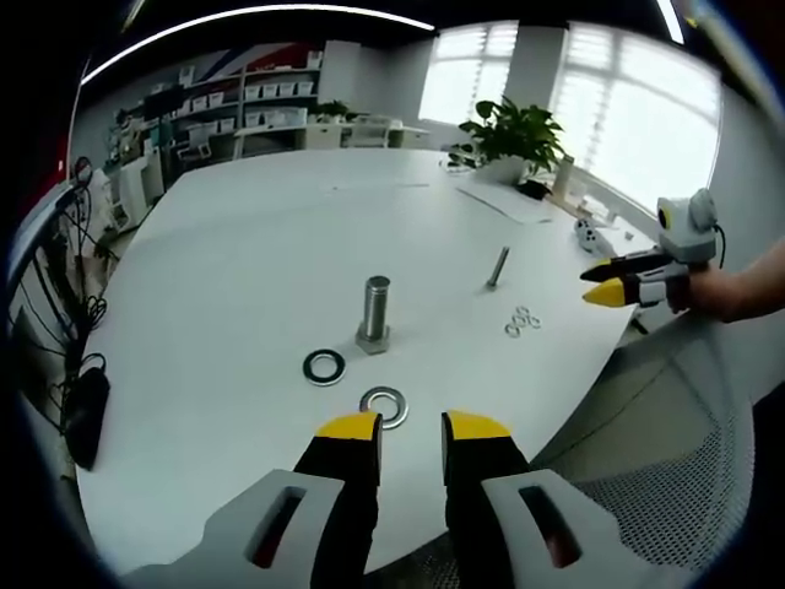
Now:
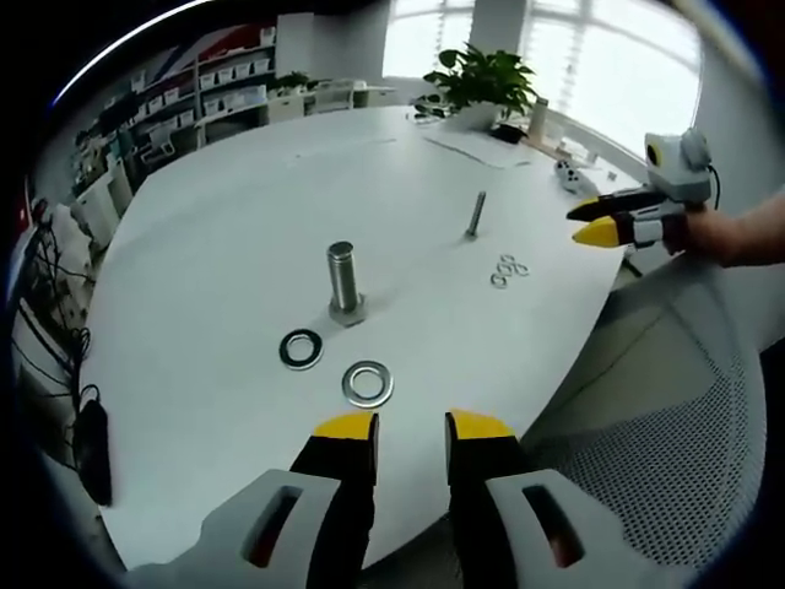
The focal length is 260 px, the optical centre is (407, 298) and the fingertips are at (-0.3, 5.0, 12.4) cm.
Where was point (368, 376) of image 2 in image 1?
[386, 400]
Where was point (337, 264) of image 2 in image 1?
[374, 295]
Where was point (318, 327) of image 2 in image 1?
[343, 350]
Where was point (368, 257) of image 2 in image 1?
[400, 293]
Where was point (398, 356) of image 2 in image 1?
[415, 386]
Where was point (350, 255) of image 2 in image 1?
[386, 289]
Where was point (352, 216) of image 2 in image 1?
[383, 254]
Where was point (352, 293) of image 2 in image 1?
[380, 324]
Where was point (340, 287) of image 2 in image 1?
[371, 317]
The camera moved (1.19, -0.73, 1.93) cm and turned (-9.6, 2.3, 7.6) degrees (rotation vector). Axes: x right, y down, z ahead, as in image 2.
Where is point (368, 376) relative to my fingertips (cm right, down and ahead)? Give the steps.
Match in image 1: (386, 400)
Lens distortion: too large to triangulate
Depth ≈ 18.2 cm
Right of the camera ≈ -2.8 cm
Down from the camera ≈ 5.6 cm
Offset = (right, down, depth) - fingertips = (-2.8, 5.6, 18.2) - (-0.3, 5.0, 12.4) = (-2.5, 0.6, 5.8) cm
Between the fingers? no
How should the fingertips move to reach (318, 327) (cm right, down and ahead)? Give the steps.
Match in image 1: (343, 350)
Lens distortion: too large to triangulate
Depth ≈ 20.4 cm
Right of the camera ≈ -7.3 cm
Down from the camera ≈ 2.3 cm
Offset = (right, down, depth) - fingertips = (-7.3, 2.3, 20.4) - (-0.3, 5.0, 12.4) = (-7.0, -2.7, 8.0) cm
Between the fingers? no
